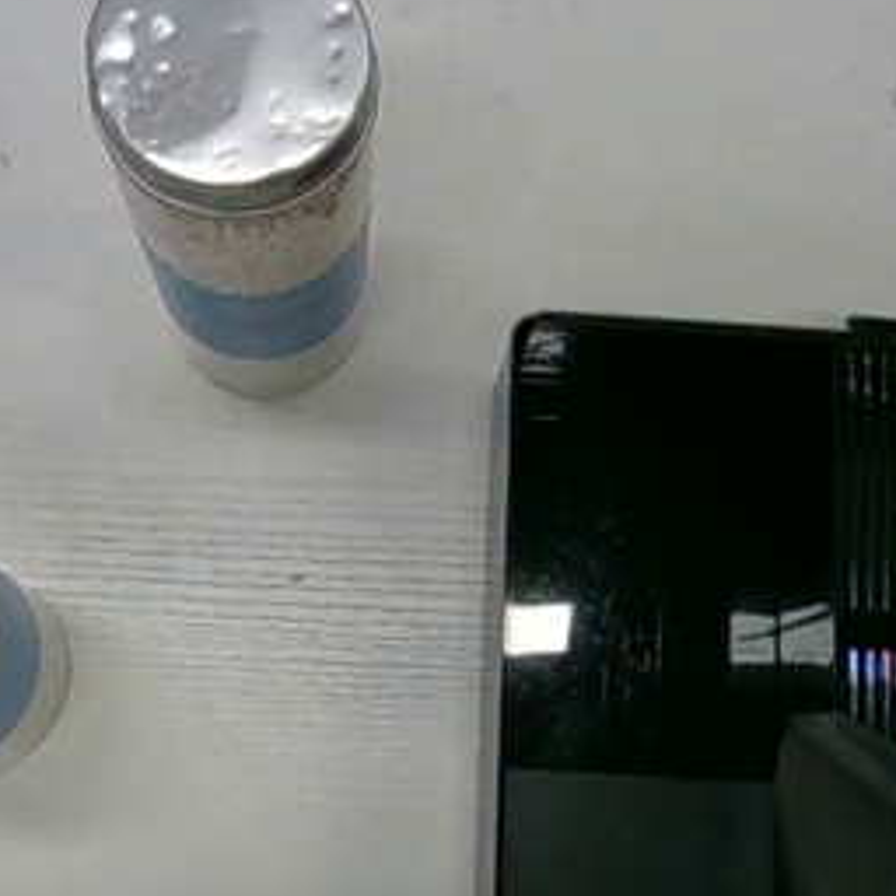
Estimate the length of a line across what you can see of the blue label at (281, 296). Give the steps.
Actual size ≈ 5.1 cm
Edges: (167, 306), (362, 290)
Size in pixels = √((362 - 167)² + (306 - 290)²) = 196 px
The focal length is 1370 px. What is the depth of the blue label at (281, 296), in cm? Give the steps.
Depth = focal length × actual size / size in pixels = 1370 × 5.1 / 196 = 35.6 cm
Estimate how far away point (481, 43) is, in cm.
43.3
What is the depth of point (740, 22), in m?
0.44
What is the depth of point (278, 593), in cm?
40.2
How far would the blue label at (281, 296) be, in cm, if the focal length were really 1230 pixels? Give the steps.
Depth = focal length × actual size / size in pixels = 1230 × 5.1 / 196 = 32.0 cm
